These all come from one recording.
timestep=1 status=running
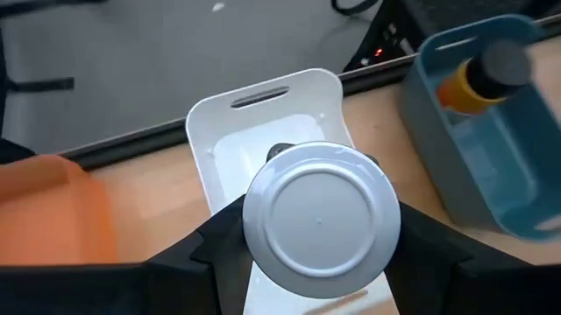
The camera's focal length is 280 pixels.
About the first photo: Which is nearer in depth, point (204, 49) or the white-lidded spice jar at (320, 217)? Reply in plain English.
The nearer one is the white-lidded spice jar at (320, 217).
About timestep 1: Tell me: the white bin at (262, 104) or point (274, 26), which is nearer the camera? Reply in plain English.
I'd say the white bin at (262, 104).
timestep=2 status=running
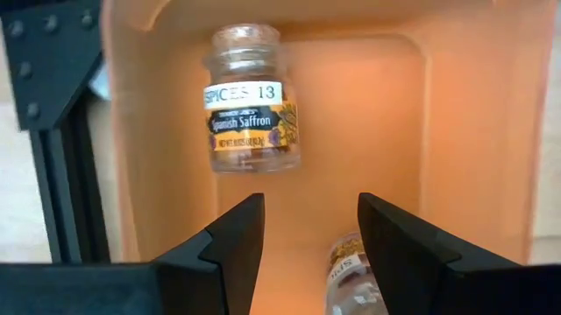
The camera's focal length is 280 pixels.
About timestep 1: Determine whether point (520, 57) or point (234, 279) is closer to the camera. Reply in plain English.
Point (234, 279) is nearer the lens.
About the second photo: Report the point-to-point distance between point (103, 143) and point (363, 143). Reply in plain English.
They're about 150 millimetres apart.
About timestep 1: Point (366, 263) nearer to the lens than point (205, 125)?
yes
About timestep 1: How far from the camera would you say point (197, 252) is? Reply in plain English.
Its depth is about 63 millimetres.
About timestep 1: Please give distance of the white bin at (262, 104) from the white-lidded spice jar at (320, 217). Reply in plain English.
Straight line: 206 millimetres.
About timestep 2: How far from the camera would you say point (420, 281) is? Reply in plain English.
Its depth is about 65 millimetres.
